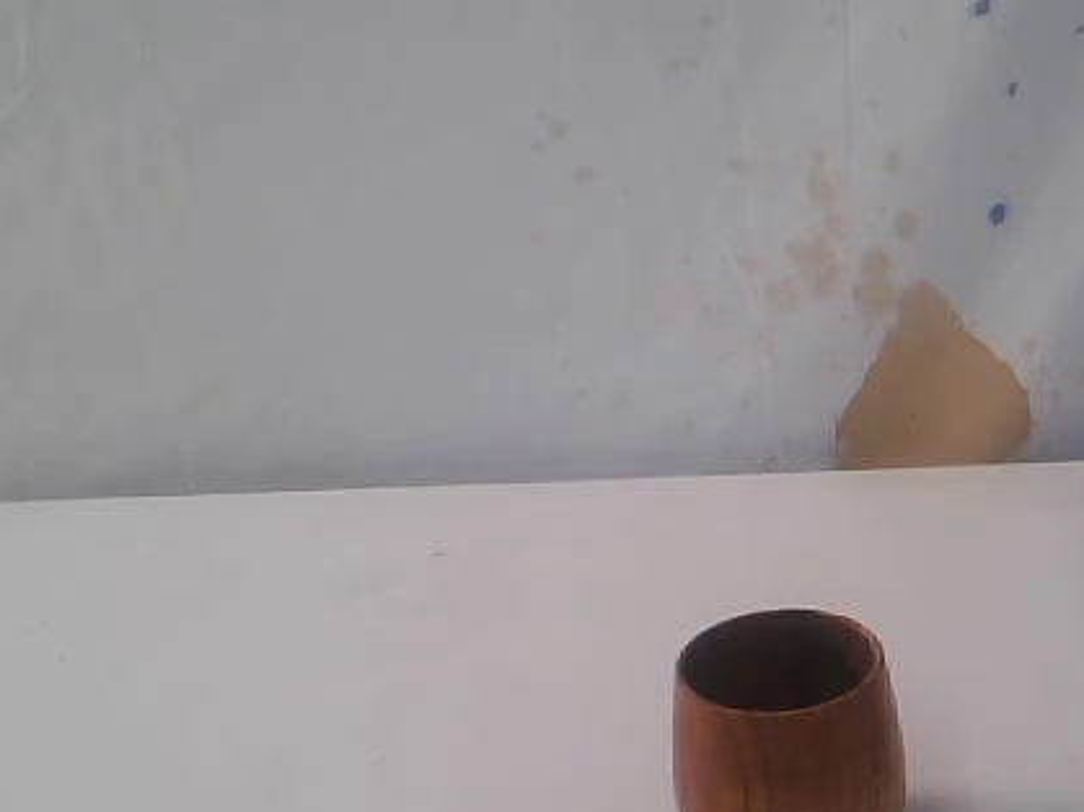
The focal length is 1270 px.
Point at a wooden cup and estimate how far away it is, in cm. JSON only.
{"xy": [790, 738], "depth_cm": 38.2}
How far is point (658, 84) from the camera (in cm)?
70.5
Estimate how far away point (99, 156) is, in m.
0.757
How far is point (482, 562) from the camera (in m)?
0.696
